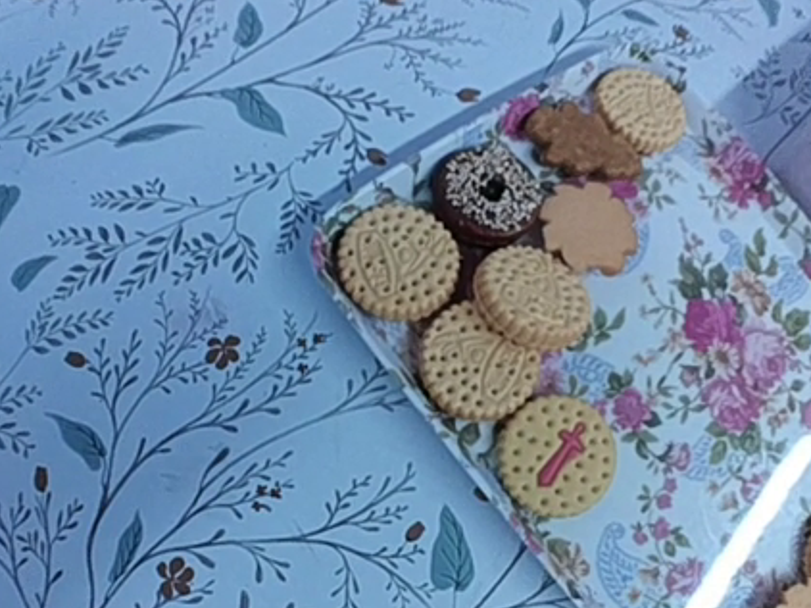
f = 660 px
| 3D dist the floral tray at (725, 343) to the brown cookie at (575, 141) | 0.114 m |
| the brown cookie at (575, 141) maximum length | 0.057 m |
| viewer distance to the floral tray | 0.283 m |
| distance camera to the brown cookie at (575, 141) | 0.281 m |
